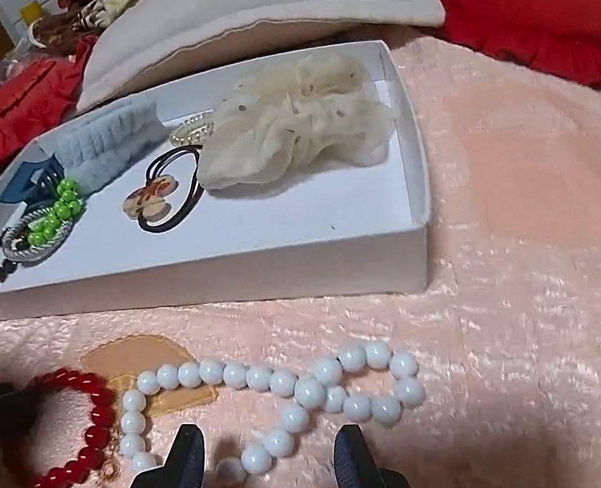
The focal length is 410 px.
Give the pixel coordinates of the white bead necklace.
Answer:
(279, 388)

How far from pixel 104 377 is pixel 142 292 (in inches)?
1.63

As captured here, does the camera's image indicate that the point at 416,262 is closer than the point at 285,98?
Yes

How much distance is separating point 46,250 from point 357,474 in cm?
23.7

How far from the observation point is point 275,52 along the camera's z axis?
0.389m

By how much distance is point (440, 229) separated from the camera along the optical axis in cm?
17.2

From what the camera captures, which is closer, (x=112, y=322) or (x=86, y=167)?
(x=112, y=322)

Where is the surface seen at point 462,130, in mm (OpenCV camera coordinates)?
(93, -69, 218)

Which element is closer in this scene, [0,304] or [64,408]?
[64,408]

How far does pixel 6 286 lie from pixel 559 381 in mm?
311

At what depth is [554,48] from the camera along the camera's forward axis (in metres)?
0.269

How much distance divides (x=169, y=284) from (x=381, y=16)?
0.285 meters

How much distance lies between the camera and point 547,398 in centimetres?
11.0

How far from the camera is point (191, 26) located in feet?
1.155

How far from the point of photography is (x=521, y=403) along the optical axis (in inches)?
4.39

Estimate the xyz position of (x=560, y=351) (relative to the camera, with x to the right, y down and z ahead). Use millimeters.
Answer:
(93, 32, 120)

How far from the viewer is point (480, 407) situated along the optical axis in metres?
0.115

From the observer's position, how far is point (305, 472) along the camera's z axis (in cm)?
11.3
